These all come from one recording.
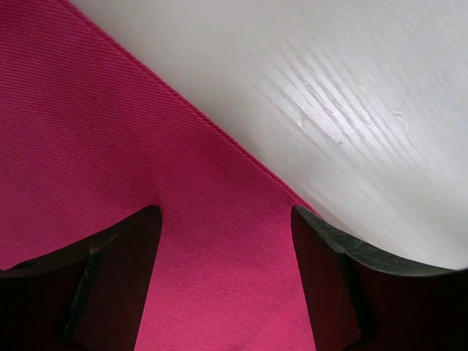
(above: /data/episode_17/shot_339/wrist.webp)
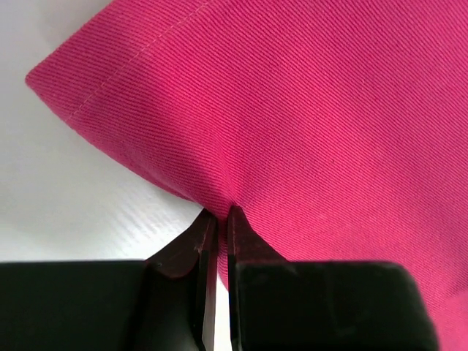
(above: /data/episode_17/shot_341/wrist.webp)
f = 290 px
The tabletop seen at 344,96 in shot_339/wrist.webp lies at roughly fourteen centimetres from the camera.
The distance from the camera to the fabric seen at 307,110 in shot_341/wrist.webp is fourteen centimetres.
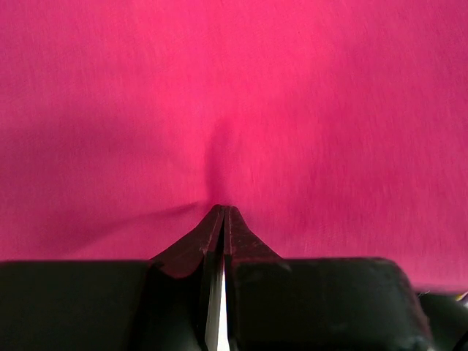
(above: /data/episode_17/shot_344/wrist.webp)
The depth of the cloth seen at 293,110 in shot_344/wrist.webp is fourteen centimetres.
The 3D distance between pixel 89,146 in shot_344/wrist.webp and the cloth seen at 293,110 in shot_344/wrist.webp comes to ten centimetres.
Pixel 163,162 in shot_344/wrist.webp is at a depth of fourteen centimetres.
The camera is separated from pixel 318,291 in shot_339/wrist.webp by ten centimetres.
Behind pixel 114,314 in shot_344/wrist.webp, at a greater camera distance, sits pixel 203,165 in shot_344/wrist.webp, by eleven centimetres.
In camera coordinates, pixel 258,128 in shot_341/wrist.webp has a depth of fourteen centimetres.
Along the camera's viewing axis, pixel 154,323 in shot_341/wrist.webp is four centimetres out.
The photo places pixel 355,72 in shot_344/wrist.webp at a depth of fourteen centimetres.
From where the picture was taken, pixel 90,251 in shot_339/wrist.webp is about nine centimetres away.
